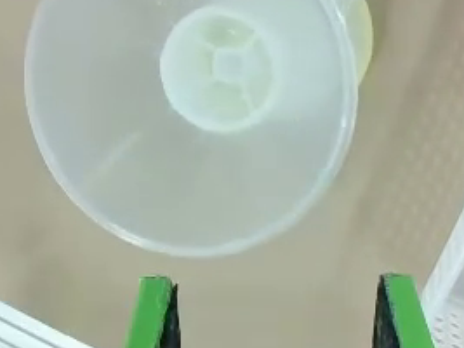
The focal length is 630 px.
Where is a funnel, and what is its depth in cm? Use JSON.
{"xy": [200, 80], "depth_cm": 22.7}
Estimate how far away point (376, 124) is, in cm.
38.6
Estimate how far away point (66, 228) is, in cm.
45.1
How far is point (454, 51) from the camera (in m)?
0.365
